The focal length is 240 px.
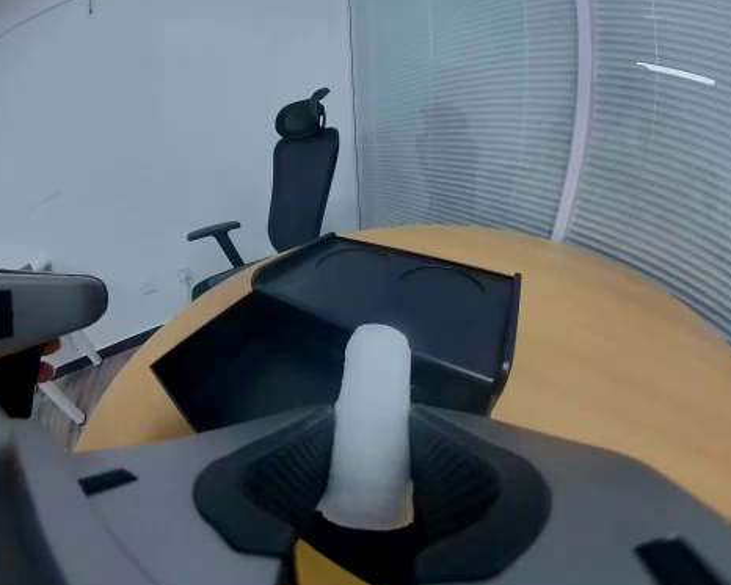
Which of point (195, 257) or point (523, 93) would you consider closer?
point (523, 93)

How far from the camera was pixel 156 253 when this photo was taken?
1.111 meters

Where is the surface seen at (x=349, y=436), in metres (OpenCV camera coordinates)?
(-0.007, 0.062, 0.092)

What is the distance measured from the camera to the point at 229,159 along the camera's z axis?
3.499 feet

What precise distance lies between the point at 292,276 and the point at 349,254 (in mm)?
71

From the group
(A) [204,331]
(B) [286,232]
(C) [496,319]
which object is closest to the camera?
(C) [496,319]

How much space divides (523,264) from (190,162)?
4.841 ft

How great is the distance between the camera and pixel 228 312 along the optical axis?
206 mm

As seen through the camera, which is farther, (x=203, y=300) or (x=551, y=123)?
(x=551, y=123)

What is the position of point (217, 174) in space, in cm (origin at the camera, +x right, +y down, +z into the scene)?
(-79.4, -62.7, 108.0)

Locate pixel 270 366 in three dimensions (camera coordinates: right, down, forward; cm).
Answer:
(-9.2, 7.1, 21.5)

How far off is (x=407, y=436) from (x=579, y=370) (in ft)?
0.741

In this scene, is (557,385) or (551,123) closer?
(557,385)

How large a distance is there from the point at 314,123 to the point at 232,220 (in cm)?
81.8

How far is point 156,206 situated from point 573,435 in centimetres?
166.1

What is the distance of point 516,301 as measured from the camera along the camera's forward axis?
16.8cm

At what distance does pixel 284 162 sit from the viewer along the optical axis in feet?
2.976

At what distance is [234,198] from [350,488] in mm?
1450

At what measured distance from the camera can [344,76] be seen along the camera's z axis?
988 millimetres

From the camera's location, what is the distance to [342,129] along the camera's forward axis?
1.137 m

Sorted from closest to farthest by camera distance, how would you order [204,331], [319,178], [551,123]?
1. [204,331]
2. [551,123]
3. [319,178]

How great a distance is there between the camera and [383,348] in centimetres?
10.6

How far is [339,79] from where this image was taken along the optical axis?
3.261ft
